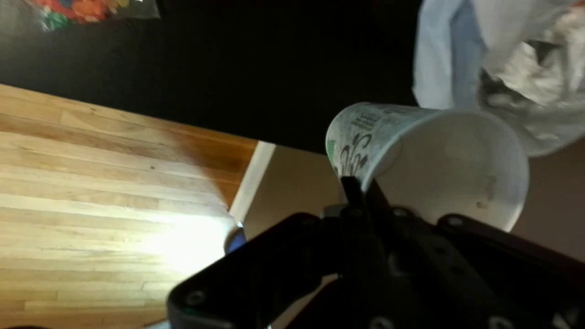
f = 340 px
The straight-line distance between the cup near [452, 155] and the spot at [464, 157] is 0.011 m.
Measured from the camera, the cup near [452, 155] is 0.212 m away.
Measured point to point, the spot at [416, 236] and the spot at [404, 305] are 0.031 m apart.
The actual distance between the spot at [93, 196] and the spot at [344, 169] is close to 1.385 m.
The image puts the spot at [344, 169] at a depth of 0.195 m.
